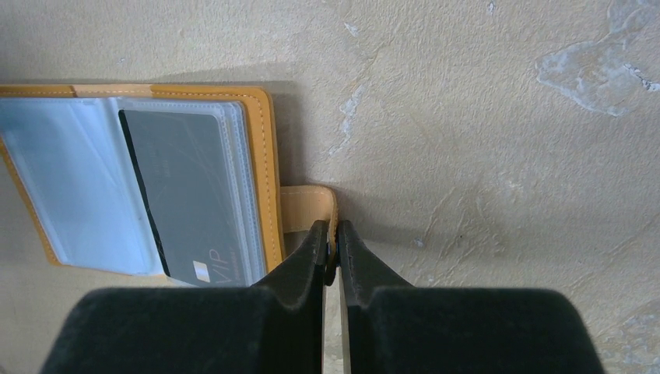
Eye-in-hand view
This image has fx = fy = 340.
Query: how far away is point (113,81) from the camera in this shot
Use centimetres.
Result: 14.9 centimetres
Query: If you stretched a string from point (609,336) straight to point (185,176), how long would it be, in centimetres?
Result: 19.5 centimetres
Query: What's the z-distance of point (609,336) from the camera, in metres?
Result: 0.145 metres
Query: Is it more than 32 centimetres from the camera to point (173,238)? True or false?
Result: false
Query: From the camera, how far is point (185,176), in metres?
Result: 0.143 metres
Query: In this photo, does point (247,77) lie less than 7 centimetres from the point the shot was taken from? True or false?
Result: false
